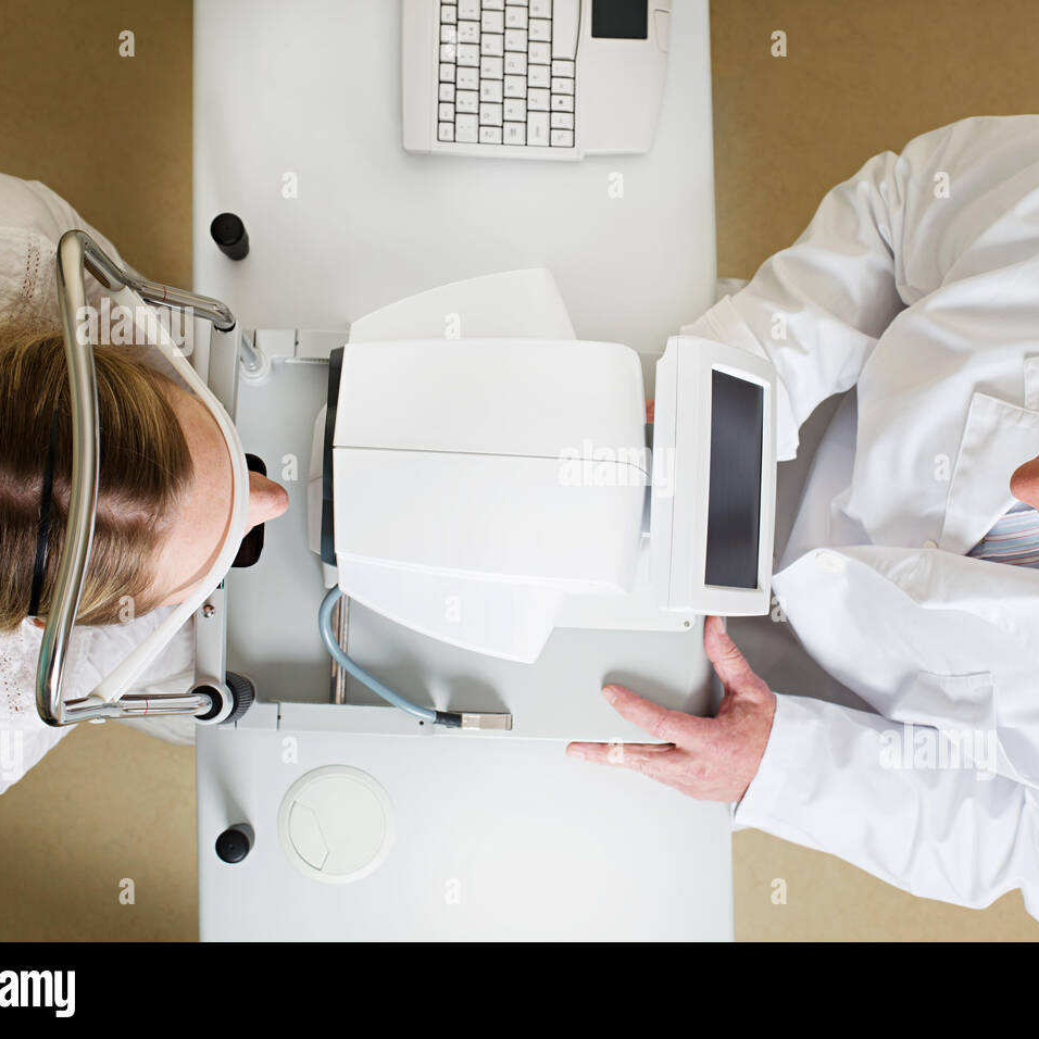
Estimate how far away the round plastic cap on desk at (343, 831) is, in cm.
86.5
